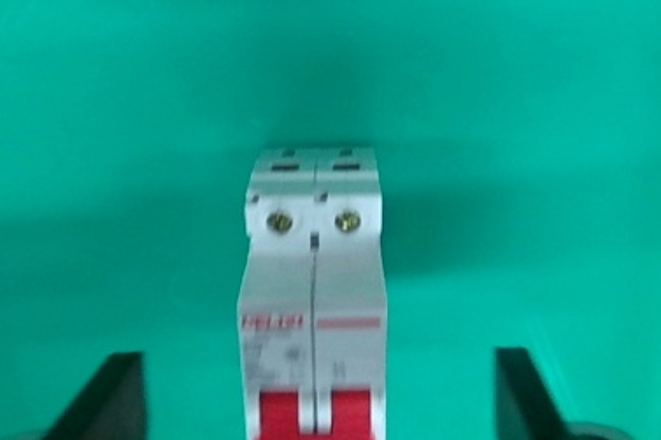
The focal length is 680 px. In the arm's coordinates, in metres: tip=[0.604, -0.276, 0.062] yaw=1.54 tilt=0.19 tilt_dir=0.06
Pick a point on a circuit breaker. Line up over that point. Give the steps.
Circuit breaker: at (311, 314)
Where the gripper would land: (318, 366)
Gap right in the image ≈ -0.001 m
Gap up in the image ≈ 0.015 m
Image right, in the arm's axes = (cos(yaw), sin(yaw)) = (cos(1.54), sin(1.54)) = (0.031, 1.000)
Image up, in the arm's axes = (-sin(yaw), cos(yaw)) = (-1.000, 0.031)
Move = gap right × image right + gap up × image up = -0.001 × (0.031, 1.000) + 0.015 × (-1.000, 0.031) = (-0.015, -0.001) m
New position = tip + move = (0.604, -0.276) + (-0.015, -0.001) = (0.589, -0.277) m
Distance to move = √((-0.015)² + (-0.001)²) = 0.015 m
Lined up before the move (within 0.02 m)? 0.015 < 0.02, so yes
